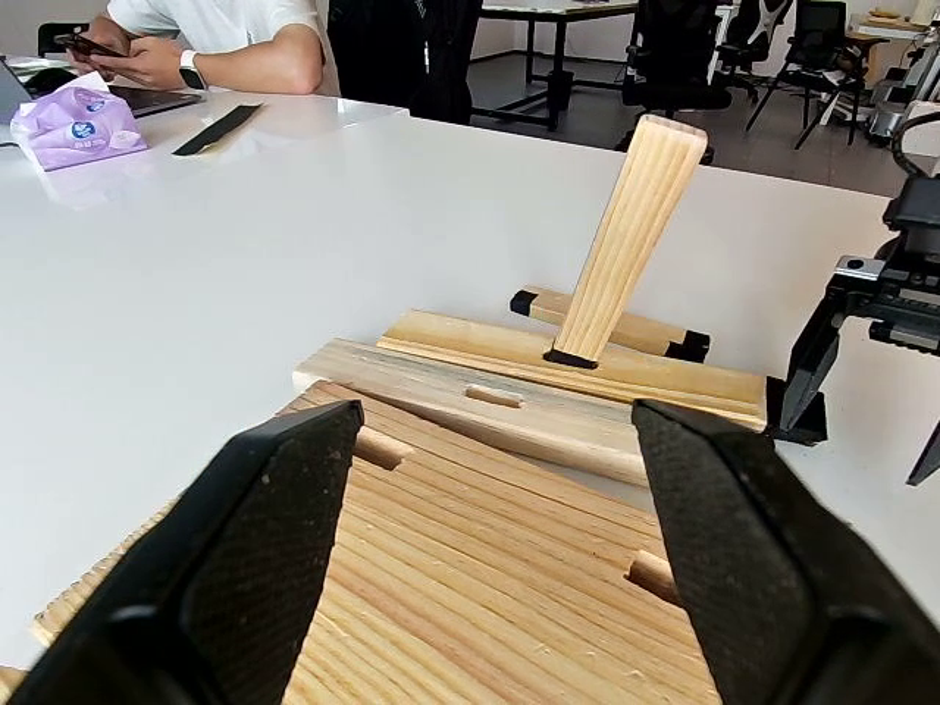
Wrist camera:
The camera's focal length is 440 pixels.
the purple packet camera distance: 51.3 cm
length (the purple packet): 12.2 cm
